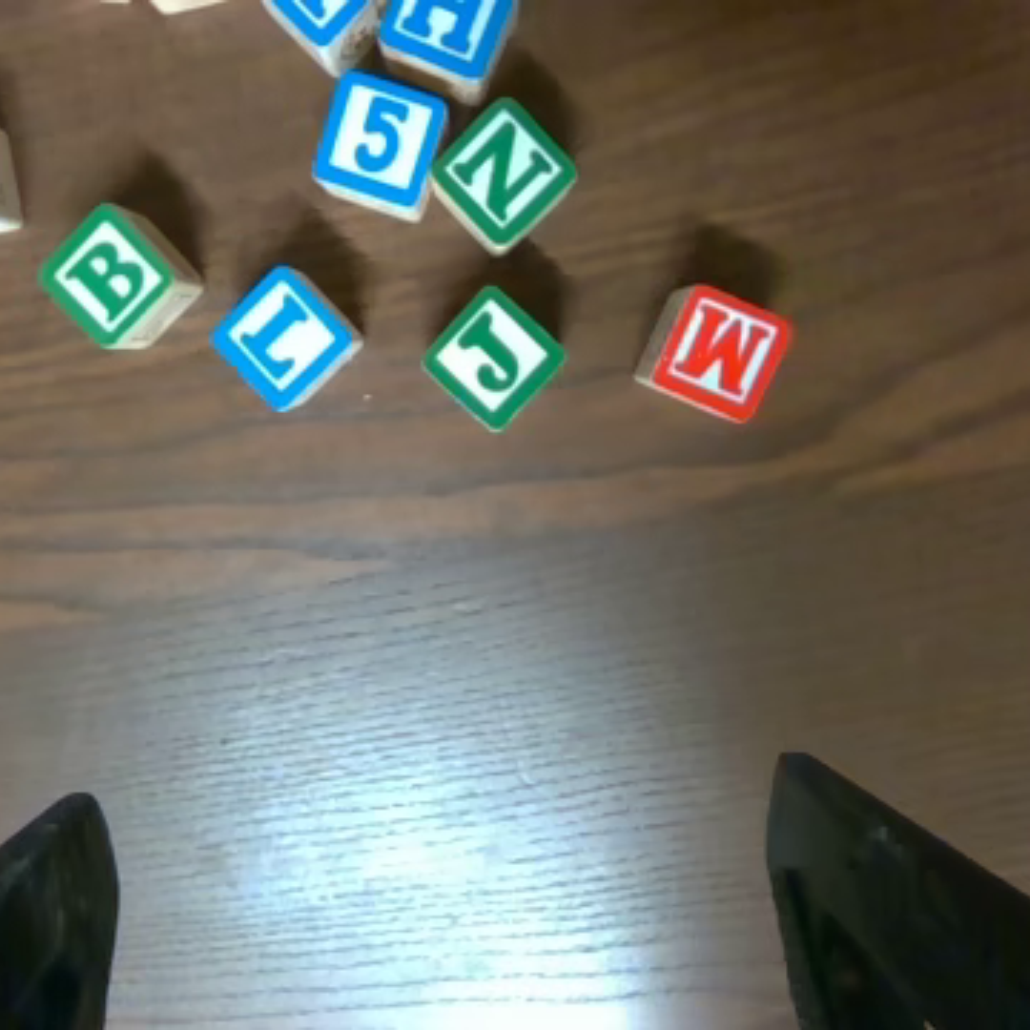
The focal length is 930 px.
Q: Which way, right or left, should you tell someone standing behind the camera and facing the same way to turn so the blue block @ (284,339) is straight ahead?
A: left
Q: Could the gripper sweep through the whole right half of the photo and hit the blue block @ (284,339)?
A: no
